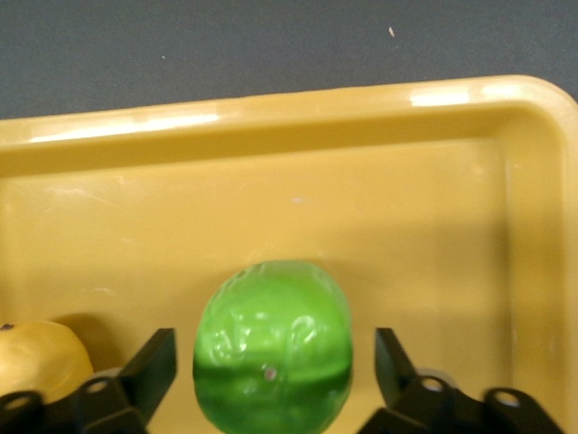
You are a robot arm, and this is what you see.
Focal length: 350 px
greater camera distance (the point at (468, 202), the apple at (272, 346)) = The point at (468, 202)
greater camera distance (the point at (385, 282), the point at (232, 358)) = The point at (385, 282)
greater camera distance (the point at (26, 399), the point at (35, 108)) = The point at (35, 108)
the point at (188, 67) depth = 18.5 cm
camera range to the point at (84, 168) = 18.6 cm
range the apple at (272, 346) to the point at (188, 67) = 14.8 cm
